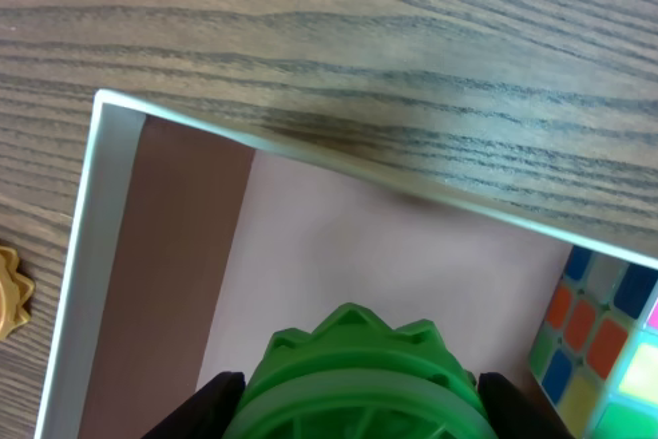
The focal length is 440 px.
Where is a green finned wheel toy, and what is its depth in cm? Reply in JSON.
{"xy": [361, 412], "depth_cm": 7.1}
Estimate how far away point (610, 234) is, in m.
0.16
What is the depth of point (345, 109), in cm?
16.7
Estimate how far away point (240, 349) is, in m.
0.19
